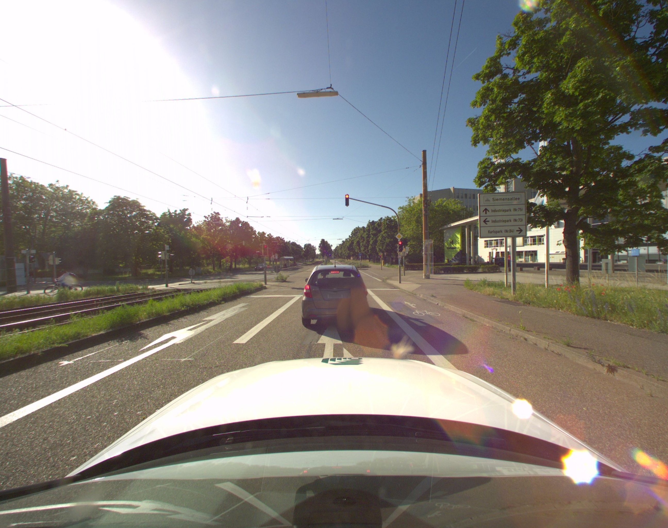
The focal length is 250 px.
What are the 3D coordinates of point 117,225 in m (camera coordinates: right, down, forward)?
(-32.04, -5.33, 36.19)

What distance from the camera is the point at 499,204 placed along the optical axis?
10.1 m

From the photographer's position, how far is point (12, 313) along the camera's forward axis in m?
9.09

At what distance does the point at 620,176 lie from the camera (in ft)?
29.0

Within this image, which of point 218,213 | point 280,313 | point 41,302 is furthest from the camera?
point 218,213

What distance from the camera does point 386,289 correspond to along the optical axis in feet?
48.6

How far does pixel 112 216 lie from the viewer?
3704 centimetres

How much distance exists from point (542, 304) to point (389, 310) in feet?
16.3

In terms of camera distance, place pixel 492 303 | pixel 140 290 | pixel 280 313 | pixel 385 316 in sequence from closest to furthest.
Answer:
pixel 385 316
pixel 280 313
pixel 492 303
pixel 140 290

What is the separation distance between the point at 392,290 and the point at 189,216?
145 ft

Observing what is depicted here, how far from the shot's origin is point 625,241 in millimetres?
9612

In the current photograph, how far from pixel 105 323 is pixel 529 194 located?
14050 millimetres

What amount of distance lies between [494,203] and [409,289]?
6.31 m

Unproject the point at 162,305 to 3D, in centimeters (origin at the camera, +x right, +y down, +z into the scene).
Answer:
(-549, 132, 780)

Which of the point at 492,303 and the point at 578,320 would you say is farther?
the point at 492,303

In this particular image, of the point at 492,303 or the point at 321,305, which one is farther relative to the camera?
the point at 492,303

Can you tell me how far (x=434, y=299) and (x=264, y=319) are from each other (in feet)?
21.6

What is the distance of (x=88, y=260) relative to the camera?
35493 mm

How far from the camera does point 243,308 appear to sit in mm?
8766

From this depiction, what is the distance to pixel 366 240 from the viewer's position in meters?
75.6

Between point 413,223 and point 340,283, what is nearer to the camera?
point 340,283

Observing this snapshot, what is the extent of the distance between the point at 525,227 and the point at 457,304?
4631 millimetres

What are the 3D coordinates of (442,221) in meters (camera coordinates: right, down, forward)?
(21.45, -8.44, 51.49)
